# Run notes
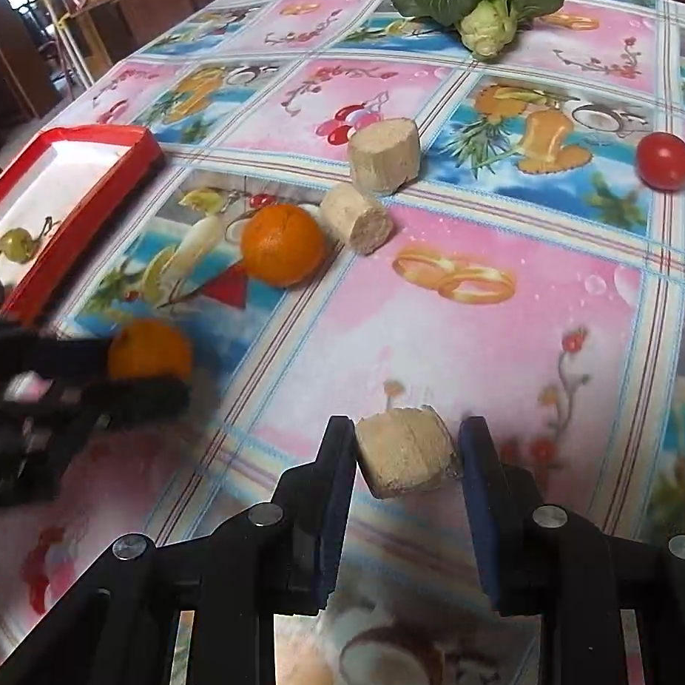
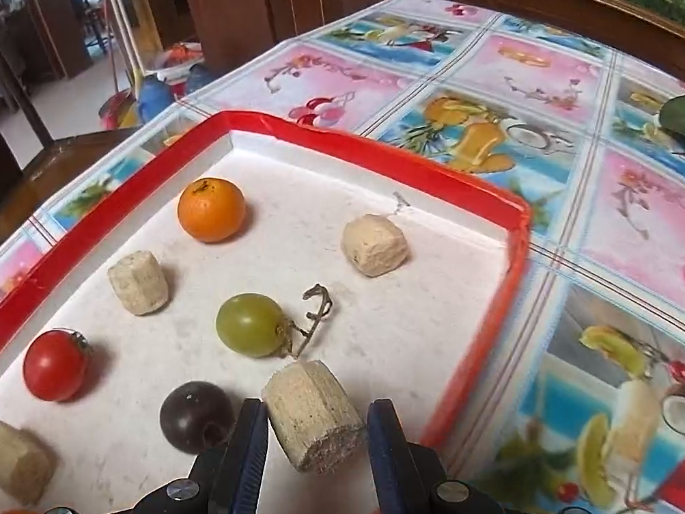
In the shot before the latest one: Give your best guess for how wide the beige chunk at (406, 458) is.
2.2 cm
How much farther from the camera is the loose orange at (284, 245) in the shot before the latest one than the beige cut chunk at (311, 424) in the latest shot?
6.5 cm
